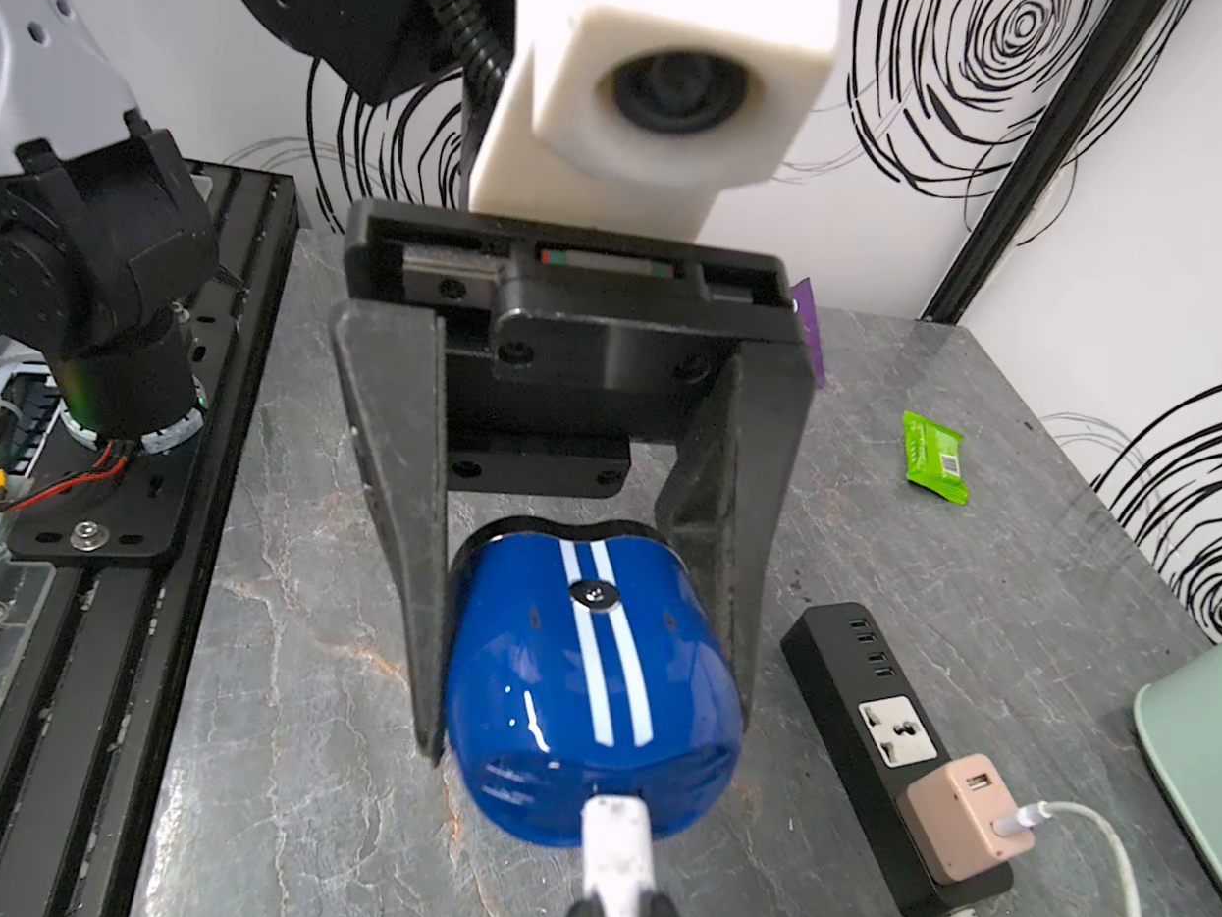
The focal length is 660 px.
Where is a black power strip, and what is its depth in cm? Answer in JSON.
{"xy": [843, 662], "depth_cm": 37.6}
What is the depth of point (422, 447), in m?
0.124
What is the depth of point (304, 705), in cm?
31.7
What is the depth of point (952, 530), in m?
0.523
